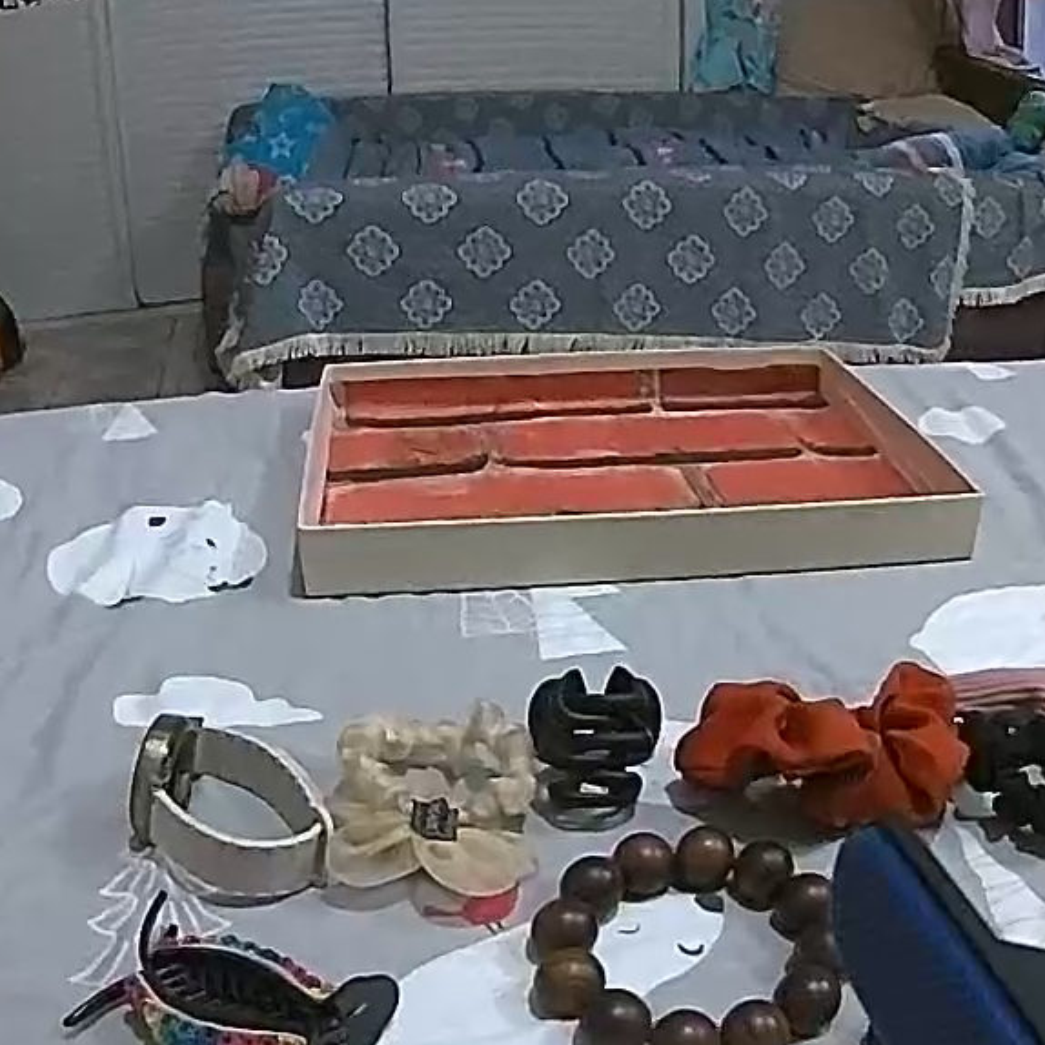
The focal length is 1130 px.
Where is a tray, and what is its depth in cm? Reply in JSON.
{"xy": [541, 470], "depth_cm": 62.8}
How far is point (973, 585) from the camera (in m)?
0.48
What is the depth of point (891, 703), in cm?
35.5
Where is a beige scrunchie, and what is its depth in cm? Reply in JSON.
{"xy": [470, 767], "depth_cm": 37.2}
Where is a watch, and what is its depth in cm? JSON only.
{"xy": [186, 750], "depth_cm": 38.1}
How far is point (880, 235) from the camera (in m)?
1.83
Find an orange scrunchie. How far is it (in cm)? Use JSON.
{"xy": [885, 758], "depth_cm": 33.5}
